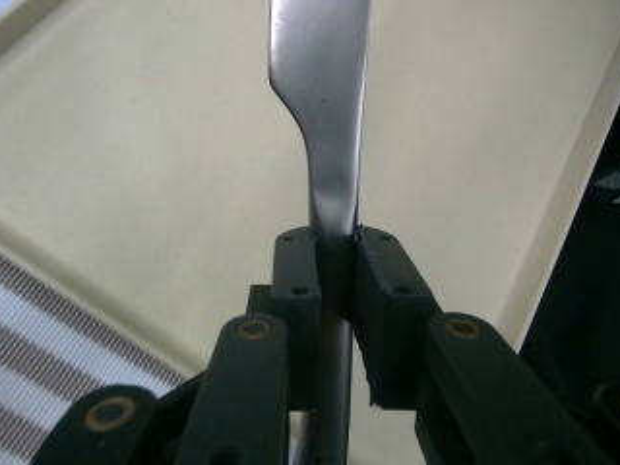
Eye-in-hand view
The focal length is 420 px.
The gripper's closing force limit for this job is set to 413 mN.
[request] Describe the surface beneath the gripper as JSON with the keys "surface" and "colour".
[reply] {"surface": "smooth tray with raised edges", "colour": "cream"}
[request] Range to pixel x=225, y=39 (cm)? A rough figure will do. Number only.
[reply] 21
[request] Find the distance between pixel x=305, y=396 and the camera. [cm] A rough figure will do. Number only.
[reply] 8
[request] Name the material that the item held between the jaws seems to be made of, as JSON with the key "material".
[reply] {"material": "metal"}
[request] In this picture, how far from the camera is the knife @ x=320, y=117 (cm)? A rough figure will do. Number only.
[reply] 9
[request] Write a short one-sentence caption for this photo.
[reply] A black gripper holds a silver table knife above a cream tray.
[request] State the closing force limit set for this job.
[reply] 413 mN
